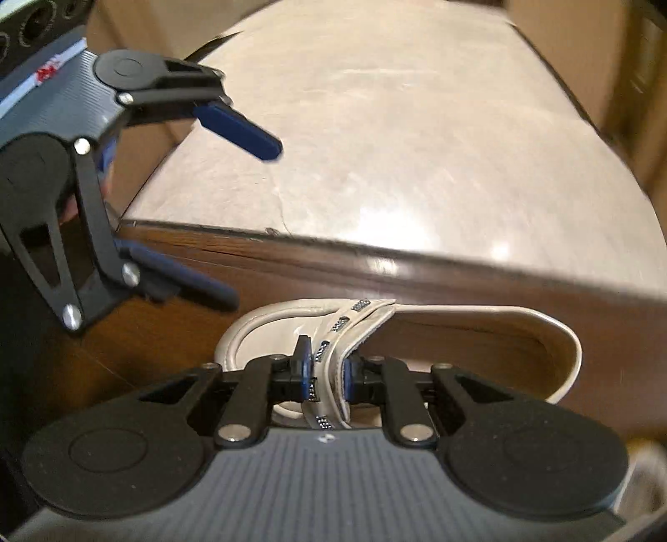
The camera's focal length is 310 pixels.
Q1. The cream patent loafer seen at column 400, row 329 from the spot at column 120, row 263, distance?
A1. 183 mm

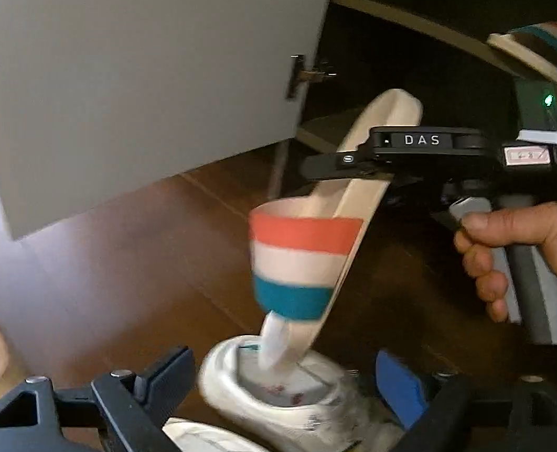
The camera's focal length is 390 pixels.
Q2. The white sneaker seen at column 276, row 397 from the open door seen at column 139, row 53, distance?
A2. 309 mm

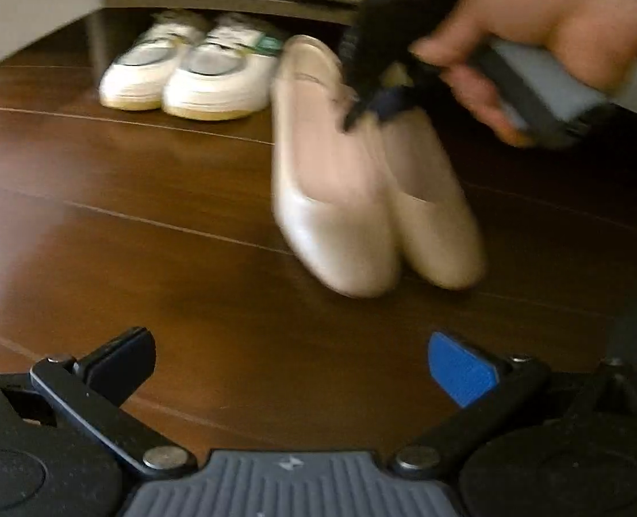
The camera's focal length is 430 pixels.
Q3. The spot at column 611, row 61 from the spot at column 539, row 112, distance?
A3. 47 mm

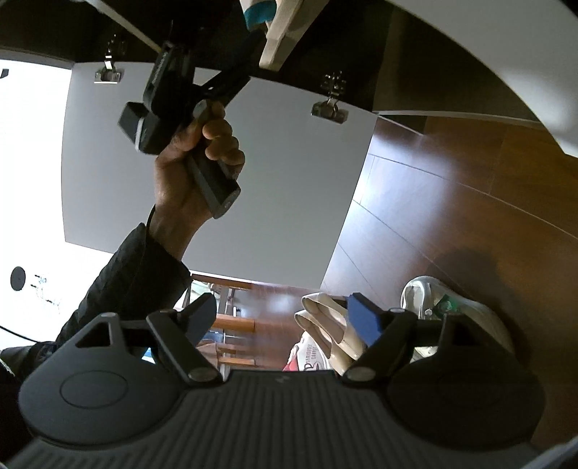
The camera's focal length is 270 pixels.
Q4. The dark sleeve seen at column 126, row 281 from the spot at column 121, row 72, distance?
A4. 378 mm

